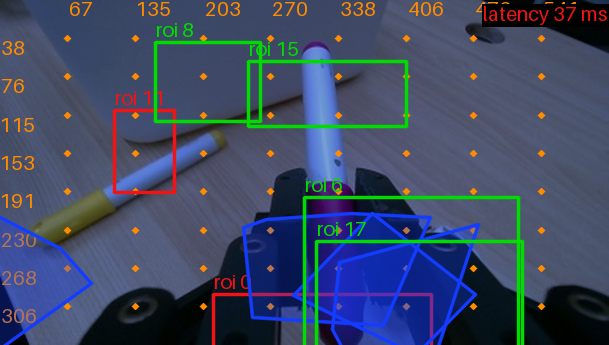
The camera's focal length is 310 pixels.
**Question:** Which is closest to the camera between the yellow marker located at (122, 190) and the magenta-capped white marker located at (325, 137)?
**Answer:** The magenta-capped white marker

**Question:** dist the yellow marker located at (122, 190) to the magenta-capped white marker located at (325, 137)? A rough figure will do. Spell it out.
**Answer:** Sixteen centimetres

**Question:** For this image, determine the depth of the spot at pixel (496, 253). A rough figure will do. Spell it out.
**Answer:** Twenty-one centimetres

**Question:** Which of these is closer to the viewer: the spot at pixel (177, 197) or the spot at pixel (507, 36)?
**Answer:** The spot at pixel (177, 197)

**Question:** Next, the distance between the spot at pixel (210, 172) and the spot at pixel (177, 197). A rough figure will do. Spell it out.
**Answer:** Three centimetres

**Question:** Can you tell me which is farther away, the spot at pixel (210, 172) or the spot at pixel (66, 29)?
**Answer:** The spot at pixel (210, 172)

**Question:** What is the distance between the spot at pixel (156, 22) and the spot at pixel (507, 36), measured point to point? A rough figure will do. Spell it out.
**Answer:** Forty-one centimetres

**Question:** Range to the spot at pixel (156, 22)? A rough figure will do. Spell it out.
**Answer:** Seventeen centimetres

